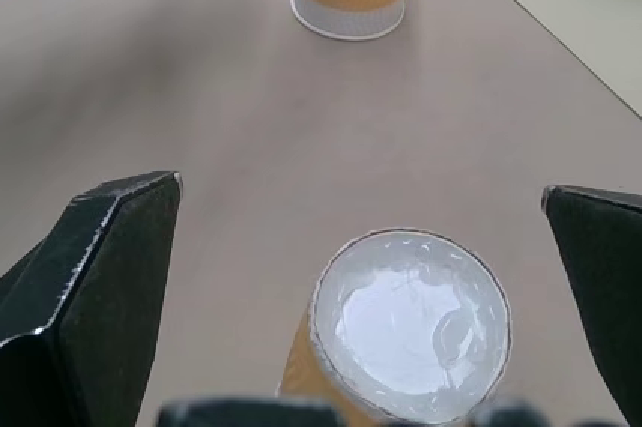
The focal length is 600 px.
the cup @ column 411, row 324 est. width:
0.050 meters
